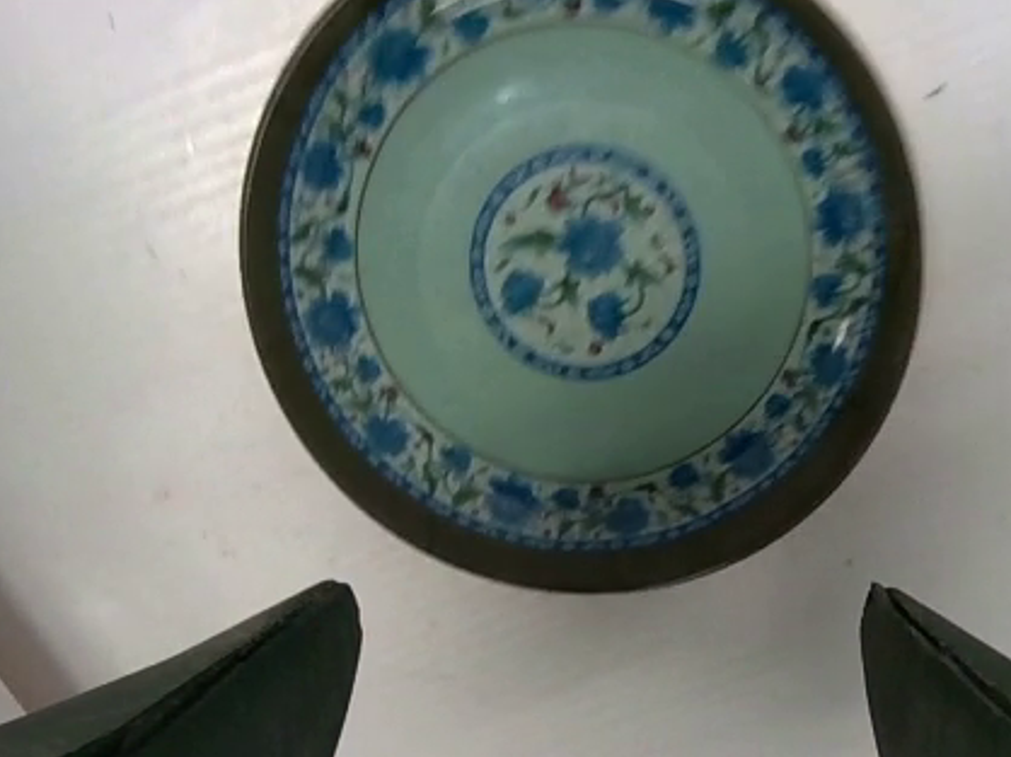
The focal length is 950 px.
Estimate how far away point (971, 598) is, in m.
0.26
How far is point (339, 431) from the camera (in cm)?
22.5
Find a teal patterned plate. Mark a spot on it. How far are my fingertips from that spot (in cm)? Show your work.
Where the fingertips would meet: pixel (608, 610), depth ≈ 14.9 cm
Teal patterned plate: pixel (581, 218), depth ≈ 22.0 cm
Ahead = object depth − fingertip depth = 22.0 − 14.9 = 7.1 cm
Right of the fingertips ≈ -0.9 cm
Down from the fingertips ≈ -8.3 cm
Distance = √(ahead² + right² + down²) = √(7.1² + (-0.9)² + (-8.3)²) = 11.0 cm
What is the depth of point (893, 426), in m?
0.25
